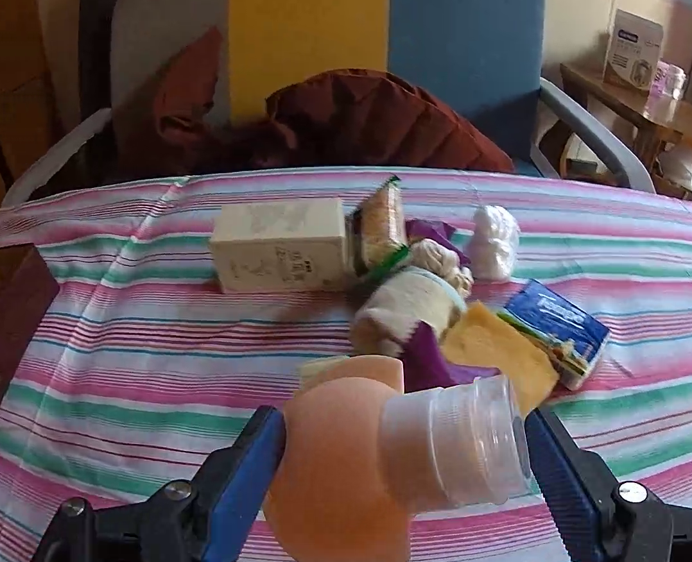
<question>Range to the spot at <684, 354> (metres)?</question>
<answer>0.232</answer>
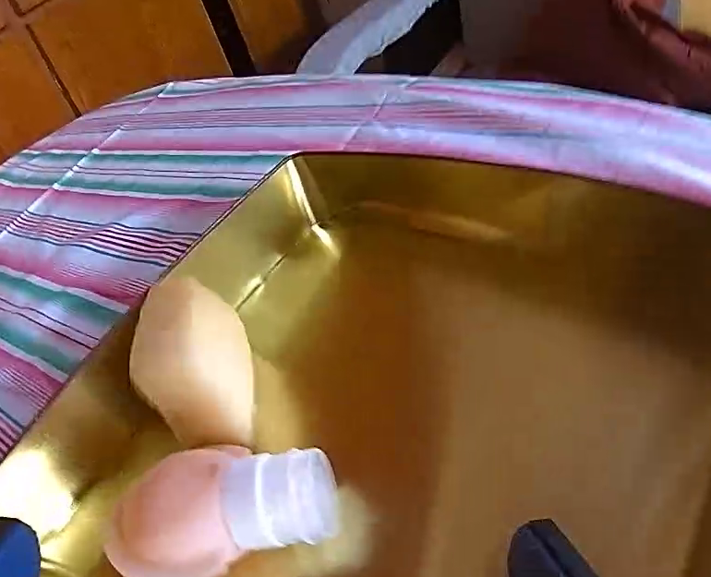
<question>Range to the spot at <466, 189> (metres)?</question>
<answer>0.295</answer>
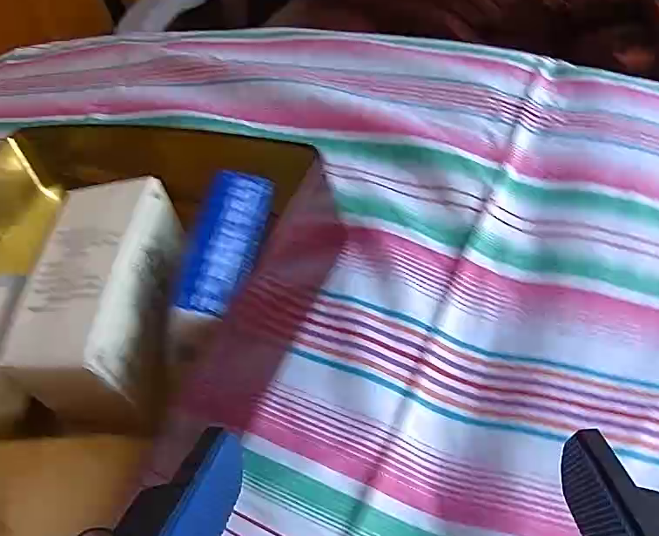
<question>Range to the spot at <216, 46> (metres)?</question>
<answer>0.431</answer>
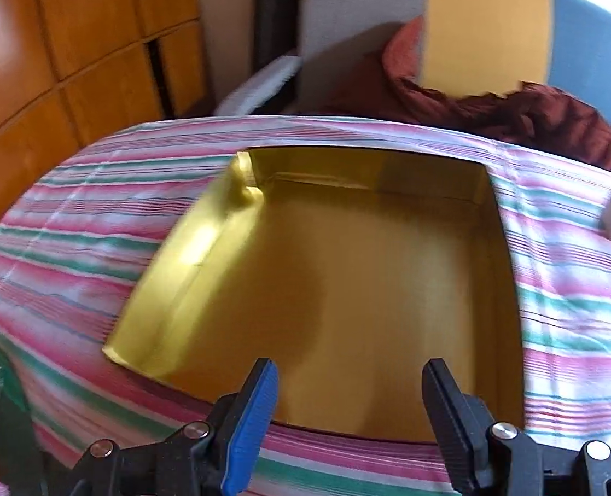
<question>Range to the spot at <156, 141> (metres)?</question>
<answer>0.566</answer>
